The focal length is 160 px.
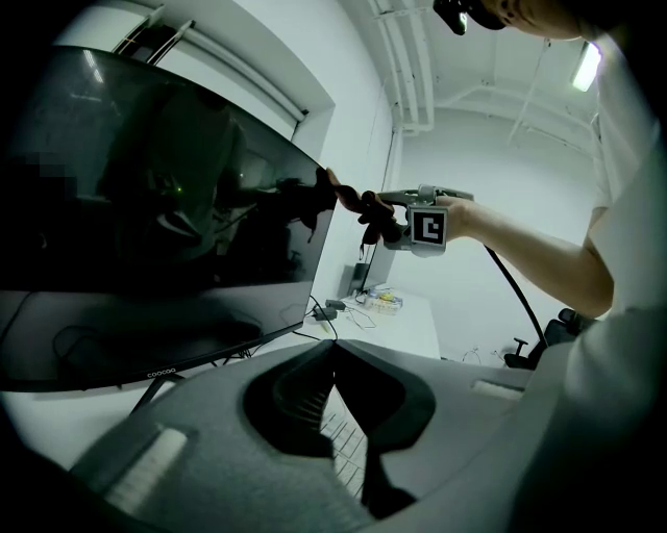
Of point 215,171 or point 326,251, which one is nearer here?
point 215,171

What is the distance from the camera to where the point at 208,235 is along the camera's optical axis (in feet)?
0.520

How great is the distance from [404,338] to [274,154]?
2.602 feet

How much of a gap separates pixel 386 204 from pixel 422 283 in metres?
1.679

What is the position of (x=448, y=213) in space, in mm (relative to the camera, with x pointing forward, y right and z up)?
(188, 164, 70)

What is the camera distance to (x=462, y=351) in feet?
4.610

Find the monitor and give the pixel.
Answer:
(156, 239)

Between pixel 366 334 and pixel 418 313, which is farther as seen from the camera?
pixel 418 313

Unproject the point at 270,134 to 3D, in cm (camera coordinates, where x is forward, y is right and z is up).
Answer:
(17.3, -8.6, 17.9)

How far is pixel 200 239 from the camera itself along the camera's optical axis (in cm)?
15.1

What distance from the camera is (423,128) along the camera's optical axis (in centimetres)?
136.7

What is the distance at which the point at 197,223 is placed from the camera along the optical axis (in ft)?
0.469

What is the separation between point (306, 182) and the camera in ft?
0.853

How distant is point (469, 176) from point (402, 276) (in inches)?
58.32

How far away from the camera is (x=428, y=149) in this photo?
1.566 m

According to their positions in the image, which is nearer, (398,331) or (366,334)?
(366,334)

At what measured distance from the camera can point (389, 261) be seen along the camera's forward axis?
4.282 feet

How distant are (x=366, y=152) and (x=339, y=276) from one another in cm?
96.5
